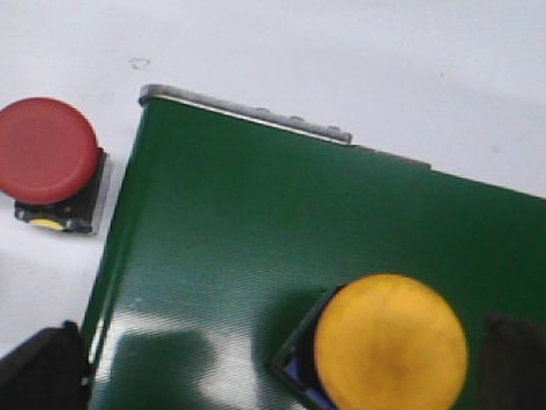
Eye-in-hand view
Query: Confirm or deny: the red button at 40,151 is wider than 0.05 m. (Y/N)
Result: N
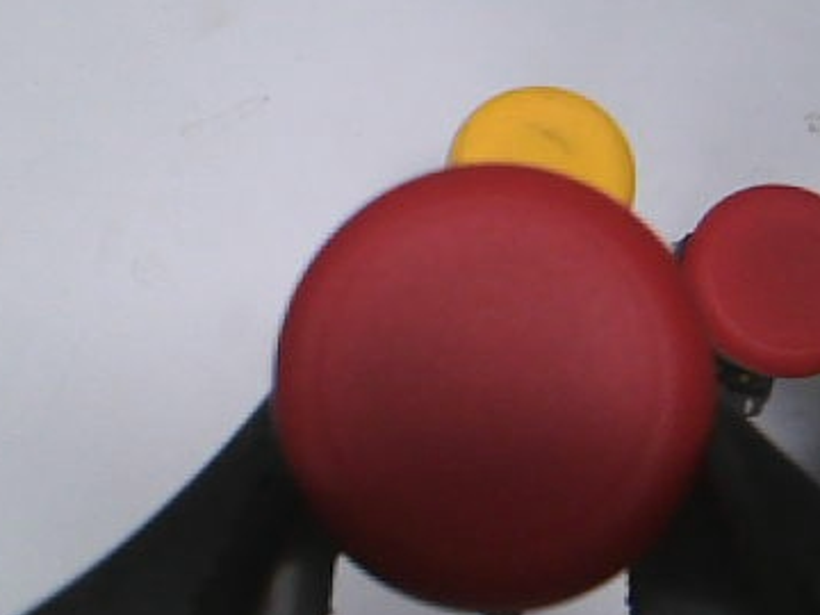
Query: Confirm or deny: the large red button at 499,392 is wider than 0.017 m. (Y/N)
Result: Y
